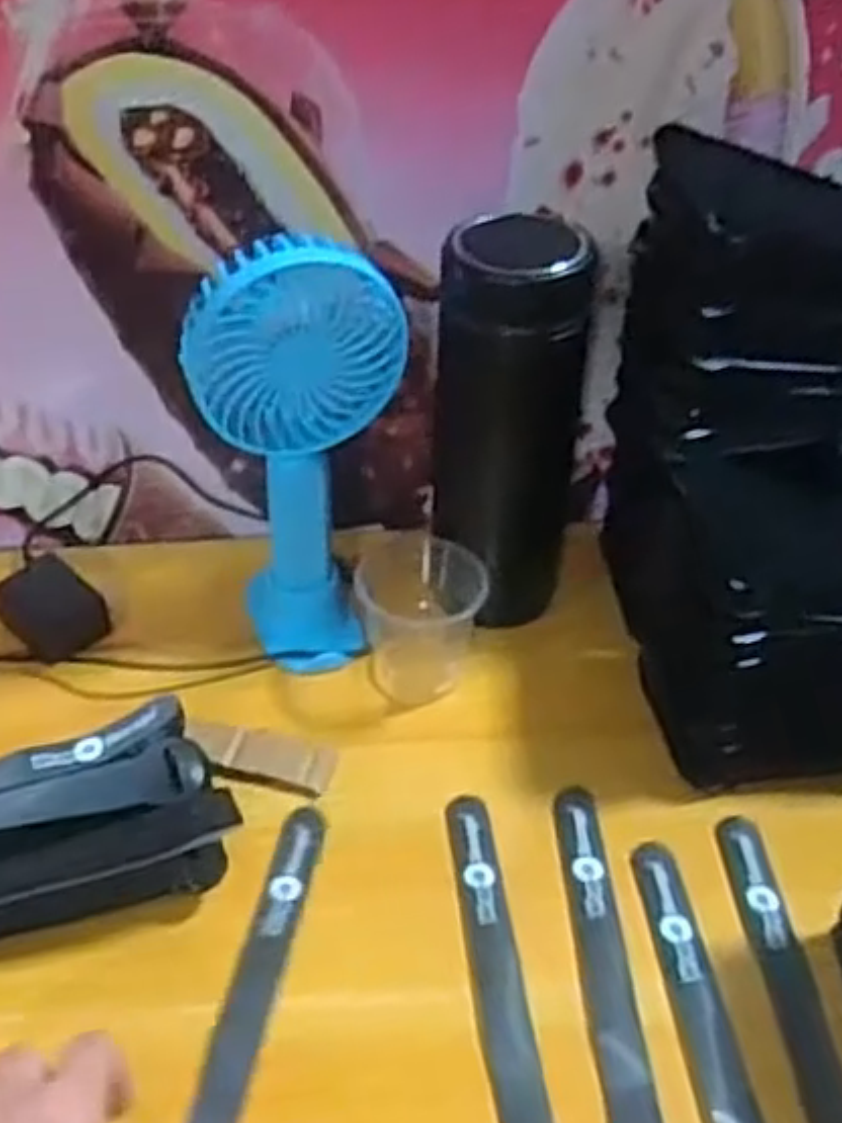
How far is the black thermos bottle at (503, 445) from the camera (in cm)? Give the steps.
Endpoints: (523, 212), (500, 626)
Physical span ≈ 20.9 cm
Span in the image = √((523 − 500)² + (626 − 212)²) = 415 px
Focal length ≈ 1210 px
Distance = focal length × physical span / span in the image = 1210 × 20.9 / 415 = 60.9 cm
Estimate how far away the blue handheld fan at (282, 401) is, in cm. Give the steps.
Endpoints: (332, 239), (271, 659)
Physical span ≈ 20.6 cm
Span in the image = √((332 − 271)² + (659 − 239)²) = 424 px
Distance = focal length × physical span / span in the image = 1210 × 20.6 / 424 = 58.8 cm
